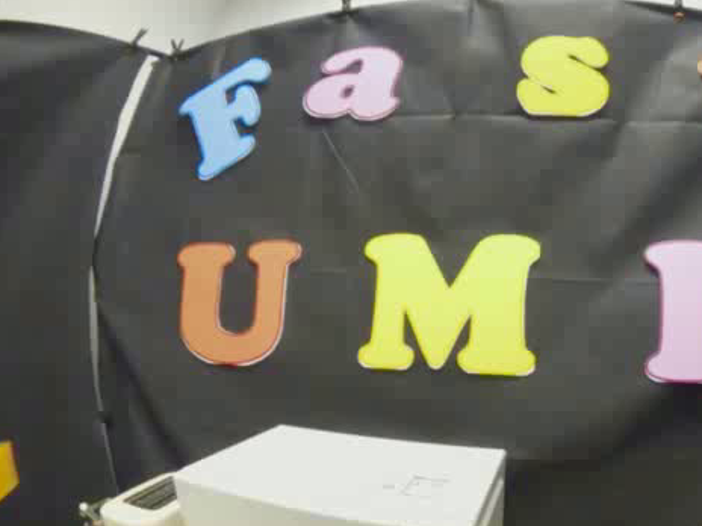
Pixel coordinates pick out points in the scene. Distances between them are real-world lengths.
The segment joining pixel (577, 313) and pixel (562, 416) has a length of 8.8 inches.
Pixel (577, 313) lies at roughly 31.9 inches from the camera.
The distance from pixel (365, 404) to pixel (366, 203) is 18.4 inches.
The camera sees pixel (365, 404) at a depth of 36.9 inches.
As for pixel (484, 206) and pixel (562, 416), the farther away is pixel (484, 206).
